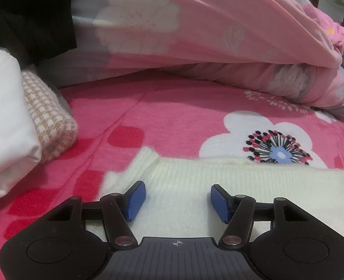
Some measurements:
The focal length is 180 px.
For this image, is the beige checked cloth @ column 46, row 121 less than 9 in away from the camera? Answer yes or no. yes
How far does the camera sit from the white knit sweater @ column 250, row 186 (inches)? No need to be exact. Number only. 6
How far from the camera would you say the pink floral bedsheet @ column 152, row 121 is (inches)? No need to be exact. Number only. 11
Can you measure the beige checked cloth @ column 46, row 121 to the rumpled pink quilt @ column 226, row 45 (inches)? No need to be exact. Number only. 11
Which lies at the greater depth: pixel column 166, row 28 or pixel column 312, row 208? pixel column 166, row 28
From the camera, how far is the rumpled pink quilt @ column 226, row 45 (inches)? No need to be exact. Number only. 11
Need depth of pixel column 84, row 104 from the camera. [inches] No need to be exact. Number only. 11
